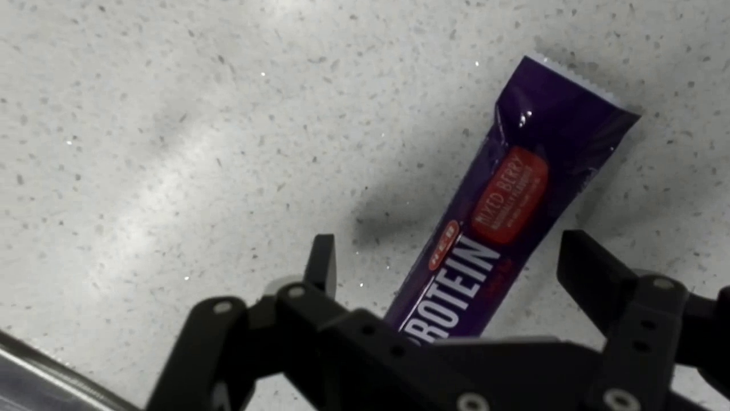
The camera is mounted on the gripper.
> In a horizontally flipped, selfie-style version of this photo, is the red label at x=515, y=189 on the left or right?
Left.
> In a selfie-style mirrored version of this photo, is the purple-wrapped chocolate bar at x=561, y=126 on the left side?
Yes.
